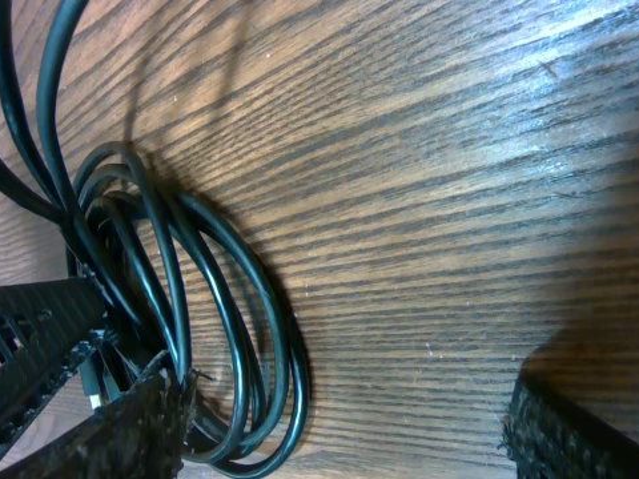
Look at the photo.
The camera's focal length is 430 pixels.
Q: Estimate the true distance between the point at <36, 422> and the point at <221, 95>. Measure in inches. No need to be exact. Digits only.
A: 12
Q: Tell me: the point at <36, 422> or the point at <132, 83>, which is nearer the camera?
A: point at <132, 83>
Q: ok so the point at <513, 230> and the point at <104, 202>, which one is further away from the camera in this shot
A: point at <104, 202>
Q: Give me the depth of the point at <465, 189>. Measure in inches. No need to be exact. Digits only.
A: 4
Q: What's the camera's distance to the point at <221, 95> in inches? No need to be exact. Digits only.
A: 5
